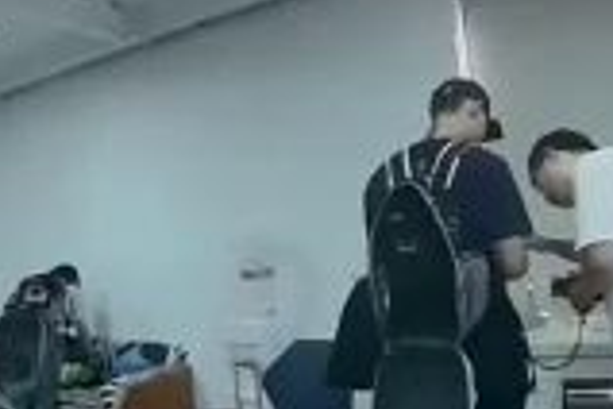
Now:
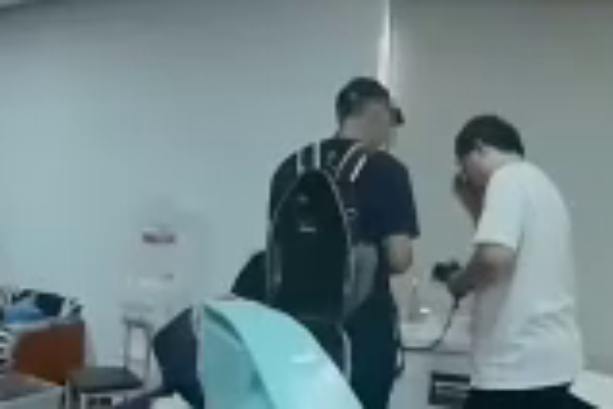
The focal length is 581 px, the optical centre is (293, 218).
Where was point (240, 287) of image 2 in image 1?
[349, 316]
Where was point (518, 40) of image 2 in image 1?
[599, 15]
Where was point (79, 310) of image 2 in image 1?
[184, 356]
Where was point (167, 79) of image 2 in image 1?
[245, 112]
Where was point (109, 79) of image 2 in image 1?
[188, 121]
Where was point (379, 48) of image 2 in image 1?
[456, 48]
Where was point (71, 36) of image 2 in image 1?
[144, 85]
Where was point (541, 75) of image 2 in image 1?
out of view
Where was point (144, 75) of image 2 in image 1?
[222, 112]
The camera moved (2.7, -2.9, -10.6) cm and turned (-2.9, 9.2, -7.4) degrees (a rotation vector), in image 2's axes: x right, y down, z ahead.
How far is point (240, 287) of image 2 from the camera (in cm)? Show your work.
Match in image 1: (349, 316)
Lens distortion: small
Without the rotation = (349, 316) rotated by (2.9, -9.2, 7.4) degrees = (245, 286)
Disparity in x = 245 - 240 = 5 px, too small to triangulate
Estimated depth ≈ 176.7 cm
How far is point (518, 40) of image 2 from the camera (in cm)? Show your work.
Match in image 1: (599, 15)
Lens distortion: too large to triangulate
Estimated depth ≈ 285.2 cm
